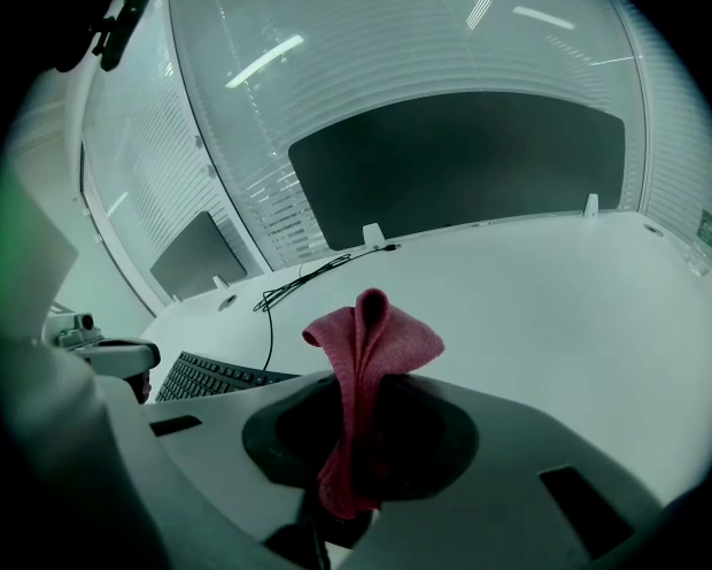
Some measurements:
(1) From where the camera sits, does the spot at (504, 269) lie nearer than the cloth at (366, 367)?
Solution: No
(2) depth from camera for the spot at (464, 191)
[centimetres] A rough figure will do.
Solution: The camera is 26cm from the spot at (464, 191).
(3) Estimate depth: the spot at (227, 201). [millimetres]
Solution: Around 379mm.
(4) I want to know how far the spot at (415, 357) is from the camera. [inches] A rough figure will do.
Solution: It's about 4in away.
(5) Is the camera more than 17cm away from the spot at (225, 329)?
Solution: Yes
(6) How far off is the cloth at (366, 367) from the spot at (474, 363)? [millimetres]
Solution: It's about 106mm.
